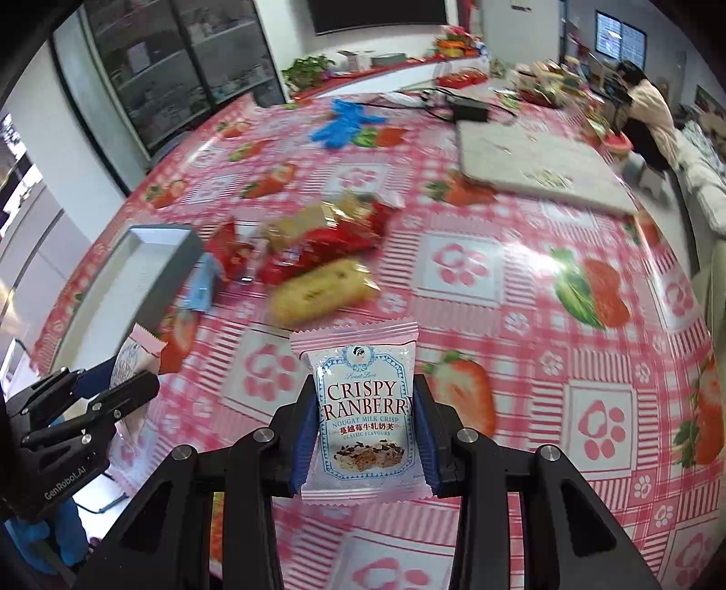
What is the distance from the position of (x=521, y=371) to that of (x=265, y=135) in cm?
58.3

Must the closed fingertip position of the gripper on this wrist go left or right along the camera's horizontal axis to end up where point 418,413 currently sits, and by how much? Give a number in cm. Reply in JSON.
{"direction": "right", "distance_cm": 1.8}

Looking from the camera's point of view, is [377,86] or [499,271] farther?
[377,86]

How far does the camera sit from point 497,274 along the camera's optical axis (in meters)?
0.21

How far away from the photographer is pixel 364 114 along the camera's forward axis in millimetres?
427

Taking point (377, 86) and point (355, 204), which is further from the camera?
point (377, 86)

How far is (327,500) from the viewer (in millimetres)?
92

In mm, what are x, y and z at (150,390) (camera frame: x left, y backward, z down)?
(132, -129, 49)

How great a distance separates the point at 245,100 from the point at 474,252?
0.70m

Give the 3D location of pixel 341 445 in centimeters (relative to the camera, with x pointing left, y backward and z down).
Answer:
(0.9, -9.9, 5.2)

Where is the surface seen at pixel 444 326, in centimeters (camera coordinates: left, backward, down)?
(-5.6, -19.6, 1.1)

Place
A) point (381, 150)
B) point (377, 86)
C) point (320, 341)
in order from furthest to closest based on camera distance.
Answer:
point (377, 86), point (381, 150), point (320, 341)

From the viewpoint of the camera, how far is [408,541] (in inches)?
4.90

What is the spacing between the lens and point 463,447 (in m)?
0.07

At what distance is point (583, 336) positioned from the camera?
170mm

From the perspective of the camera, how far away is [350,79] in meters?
1.56

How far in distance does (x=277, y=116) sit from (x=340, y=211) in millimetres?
488

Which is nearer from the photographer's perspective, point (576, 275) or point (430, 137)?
point (576, 275)

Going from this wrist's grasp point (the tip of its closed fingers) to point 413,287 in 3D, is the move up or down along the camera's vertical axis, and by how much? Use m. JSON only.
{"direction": "up", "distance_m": 0.055}

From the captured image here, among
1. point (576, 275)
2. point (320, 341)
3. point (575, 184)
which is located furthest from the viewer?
point (575, 184)

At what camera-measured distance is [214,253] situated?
224 millimetres

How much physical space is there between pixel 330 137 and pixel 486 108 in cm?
25.8

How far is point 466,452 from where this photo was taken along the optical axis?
6.8cm

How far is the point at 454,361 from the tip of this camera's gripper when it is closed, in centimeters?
7.9

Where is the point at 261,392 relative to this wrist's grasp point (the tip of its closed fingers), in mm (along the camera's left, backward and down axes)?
(78, -62, 24)

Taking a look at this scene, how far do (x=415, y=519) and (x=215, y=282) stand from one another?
10.23 inches
